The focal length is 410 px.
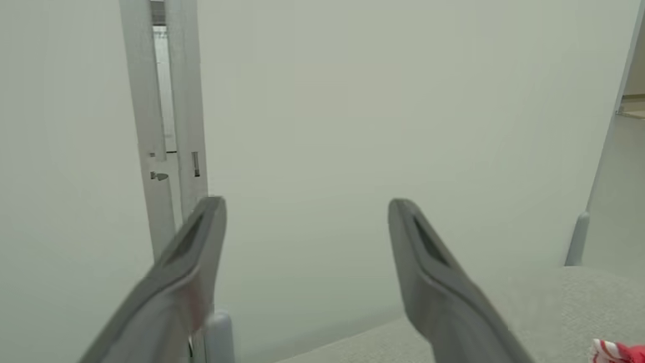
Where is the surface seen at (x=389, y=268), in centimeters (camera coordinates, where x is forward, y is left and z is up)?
(77.5, -12.5, -16.4)

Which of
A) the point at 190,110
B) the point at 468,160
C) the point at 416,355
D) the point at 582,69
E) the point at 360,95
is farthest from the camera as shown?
the point at 582,69

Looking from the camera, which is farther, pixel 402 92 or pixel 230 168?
pixel 402 92

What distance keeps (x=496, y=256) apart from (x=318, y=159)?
0.535 meters

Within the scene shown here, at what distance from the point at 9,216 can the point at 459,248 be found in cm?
77.6

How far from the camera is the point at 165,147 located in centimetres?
51.8

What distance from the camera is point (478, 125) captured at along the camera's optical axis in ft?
2.529

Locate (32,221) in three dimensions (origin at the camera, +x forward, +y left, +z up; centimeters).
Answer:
(46.7, 35.4, -4.9)

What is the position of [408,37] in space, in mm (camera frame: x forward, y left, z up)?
(635, -130, 220)

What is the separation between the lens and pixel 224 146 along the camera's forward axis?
54.8 centimetres

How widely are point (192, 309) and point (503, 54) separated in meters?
0.790

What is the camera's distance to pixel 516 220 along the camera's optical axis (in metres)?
0.923

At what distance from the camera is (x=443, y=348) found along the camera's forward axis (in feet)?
0.249

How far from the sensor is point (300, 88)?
0.575m

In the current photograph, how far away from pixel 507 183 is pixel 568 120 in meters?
0.199

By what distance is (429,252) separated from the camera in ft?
0.300

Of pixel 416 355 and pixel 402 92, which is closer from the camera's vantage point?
pixel 416 355

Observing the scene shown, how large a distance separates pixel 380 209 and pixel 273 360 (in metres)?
0.328

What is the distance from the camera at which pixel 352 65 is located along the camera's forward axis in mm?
603

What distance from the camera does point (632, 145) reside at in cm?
286.4

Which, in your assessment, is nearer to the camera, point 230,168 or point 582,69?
point 230,168

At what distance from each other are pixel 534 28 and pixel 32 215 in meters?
0.854

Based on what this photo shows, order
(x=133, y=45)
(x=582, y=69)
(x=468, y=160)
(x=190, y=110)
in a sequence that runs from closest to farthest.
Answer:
1. (x=133, y=45)
2. (x=190, y=110)
3. (x=468, y=160)
4. (x=582, y=69)
